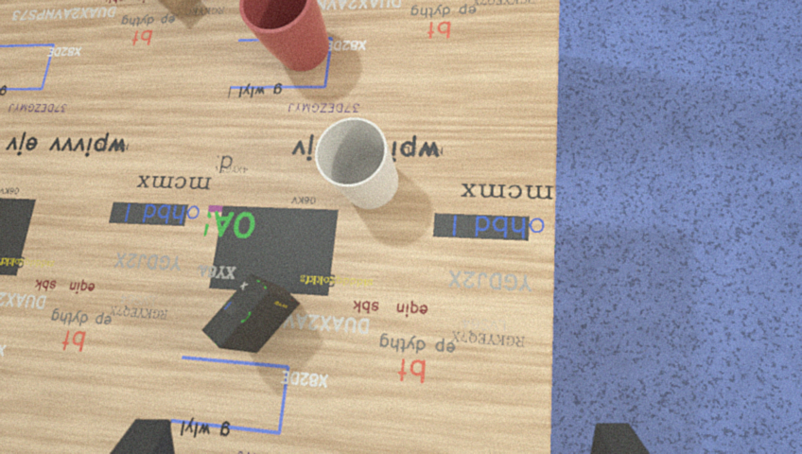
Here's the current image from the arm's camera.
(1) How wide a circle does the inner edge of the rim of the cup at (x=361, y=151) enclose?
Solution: ~5 cm
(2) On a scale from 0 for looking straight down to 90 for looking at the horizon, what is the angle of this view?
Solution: ~18°
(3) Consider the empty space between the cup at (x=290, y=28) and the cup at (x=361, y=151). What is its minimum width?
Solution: ~9 cm
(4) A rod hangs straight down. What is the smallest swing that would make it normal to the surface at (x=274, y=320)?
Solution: ~90°
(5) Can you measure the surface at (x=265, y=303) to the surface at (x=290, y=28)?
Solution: ~22 cm
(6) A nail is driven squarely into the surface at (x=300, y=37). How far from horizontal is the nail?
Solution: ~3°
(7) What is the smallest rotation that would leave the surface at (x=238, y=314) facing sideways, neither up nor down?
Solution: ~89°
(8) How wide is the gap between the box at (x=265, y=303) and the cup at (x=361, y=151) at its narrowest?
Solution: ~9 cm
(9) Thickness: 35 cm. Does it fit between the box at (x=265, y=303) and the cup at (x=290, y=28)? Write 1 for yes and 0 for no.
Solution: 0
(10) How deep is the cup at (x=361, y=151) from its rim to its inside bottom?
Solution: ~7 cm
